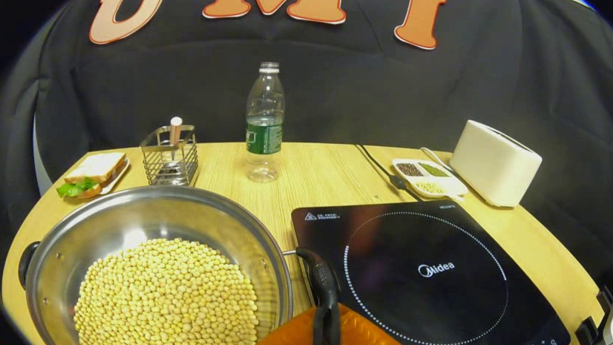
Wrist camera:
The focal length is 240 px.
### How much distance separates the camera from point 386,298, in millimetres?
164 millimetres

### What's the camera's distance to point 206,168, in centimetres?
44.8 centimetres

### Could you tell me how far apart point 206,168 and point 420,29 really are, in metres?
0.722 metres

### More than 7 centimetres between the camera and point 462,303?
Yes

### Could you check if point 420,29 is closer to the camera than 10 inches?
No

